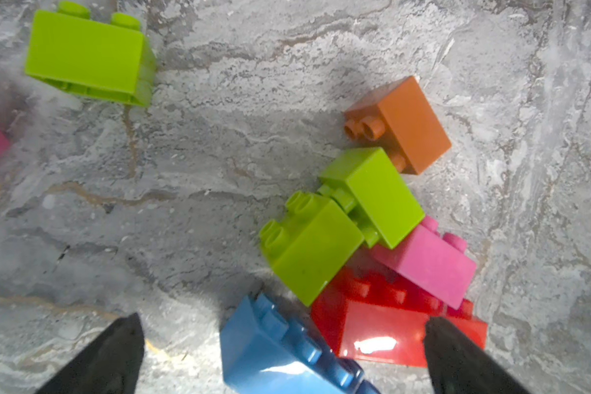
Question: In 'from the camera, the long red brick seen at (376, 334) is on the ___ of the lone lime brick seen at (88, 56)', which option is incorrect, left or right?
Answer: Left.

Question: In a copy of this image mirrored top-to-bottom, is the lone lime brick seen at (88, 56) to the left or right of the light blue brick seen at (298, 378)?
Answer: Left.

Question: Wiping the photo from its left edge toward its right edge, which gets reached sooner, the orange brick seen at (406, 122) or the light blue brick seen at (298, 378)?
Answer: The light blue brick.

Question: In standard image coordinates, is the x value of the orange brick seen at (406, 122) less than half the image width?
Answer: No.

